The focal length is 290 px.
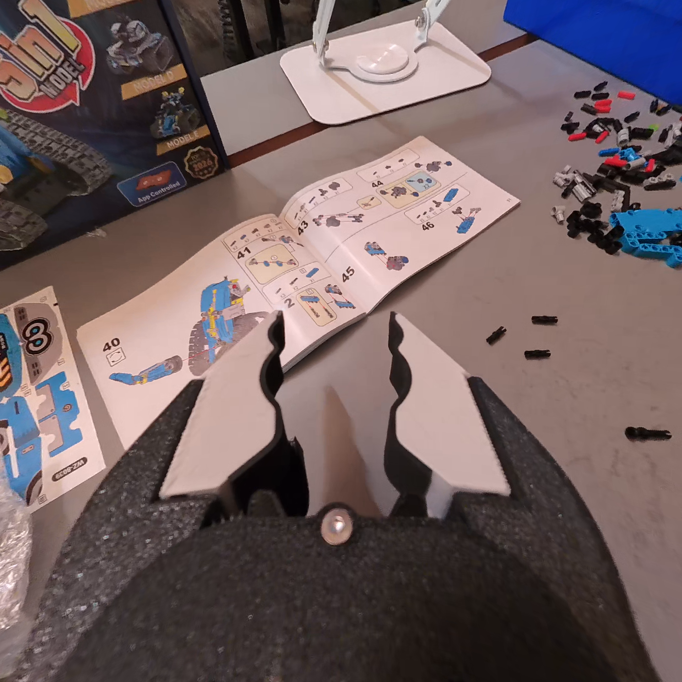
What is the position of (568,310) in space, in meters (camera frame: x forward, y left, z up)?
(0.217, -0.172, 0.023)

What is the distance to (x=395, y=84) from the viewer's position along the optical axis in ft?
1.097

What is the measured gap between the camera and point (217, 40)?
1.723m

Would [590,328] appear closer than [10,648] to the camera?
No

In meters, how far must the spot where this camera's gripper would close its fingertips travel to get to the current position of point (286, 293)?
0.074

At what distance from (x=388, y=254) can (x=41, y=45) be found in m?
0.240

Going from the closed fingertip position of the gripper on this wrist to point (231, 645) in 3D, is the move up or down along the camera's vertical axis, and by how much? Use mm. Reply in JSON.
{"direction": "down", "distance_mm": 56}

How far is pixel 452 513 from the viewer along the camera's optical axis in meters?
0.064

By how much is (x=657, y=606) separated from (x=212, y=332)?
302 mm

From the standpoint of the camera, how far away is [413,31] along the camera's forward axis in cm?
37.7

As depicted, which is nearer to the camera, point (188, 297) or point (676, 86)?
point (188, 297)

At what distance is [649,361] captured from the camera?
0.199 m

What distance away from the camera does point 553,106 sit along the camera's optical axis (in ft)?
1.028

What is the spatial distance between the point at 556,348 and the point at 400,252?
0.133 metres

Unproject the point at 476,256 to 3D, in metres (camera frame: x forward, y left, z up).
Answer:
(0.239, -0.113, 0.071)

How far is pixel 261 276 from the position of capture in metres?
0.218

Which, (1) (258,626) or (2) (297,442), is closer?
(1) (258,626)

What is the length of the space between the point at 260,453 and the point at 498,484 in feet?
0.177

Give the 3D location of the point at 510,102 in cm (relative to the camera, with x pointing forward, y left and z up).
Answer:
(32.0, -18.9, 26.7)

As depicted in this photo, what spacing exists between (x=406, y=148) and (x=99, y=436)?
14.16 inches

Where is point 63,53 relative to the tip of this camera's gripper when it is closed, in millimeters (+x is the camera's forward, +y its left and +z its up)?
(17, 165, 157)

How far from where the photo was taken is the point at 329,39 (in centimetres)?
38.2

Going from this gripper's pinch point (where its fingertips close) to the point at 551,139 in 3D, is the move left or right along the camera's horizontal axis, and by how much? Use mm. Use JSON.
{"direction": "right", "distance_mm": 215}

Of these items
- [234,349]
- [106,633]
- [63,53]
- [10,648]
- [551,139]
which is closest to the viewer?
[106,633]

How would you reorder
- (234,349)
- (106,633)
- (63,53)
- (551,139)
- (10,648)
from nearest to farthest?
1. (106,633)
2. (234,349)
3. (10,648)
4. (63,53)
5. (551,139)

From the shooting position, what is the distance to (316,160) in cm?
29.3

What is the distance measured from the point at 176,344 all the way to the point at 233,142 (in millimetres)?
235
